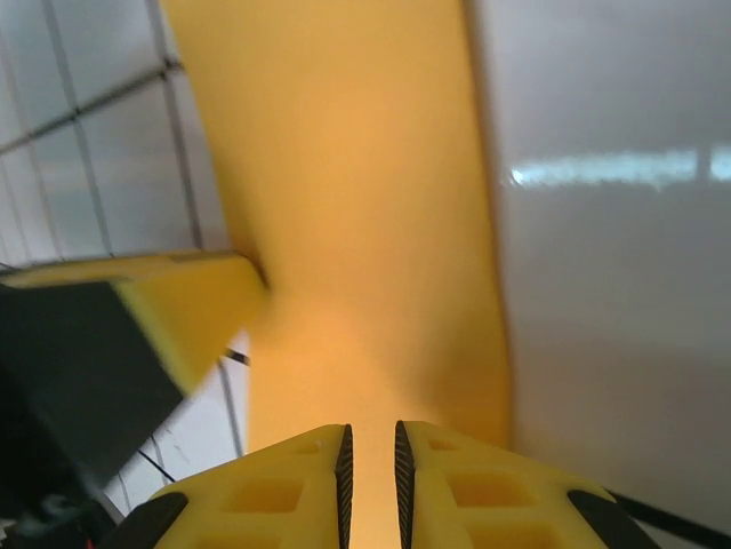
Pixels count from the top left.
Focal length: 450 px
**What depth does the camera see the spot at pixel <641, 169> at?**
6.6 cm

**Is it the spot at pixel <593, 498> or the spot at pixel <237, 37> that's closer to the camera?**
The spot at pixel <593, 498>

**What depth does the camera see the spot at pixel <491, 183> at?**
8.2 cm

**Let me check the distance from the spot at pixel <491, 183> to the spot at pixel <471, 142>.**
0.9 cm

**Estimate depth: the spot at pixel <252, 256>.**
14.1 cm

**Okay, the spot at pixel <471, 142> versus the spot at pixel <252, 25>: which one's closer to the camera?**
The spot at pixel <471, 142>

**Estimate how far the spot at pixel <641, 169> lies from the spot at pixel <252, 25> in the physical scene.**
9.7 cm

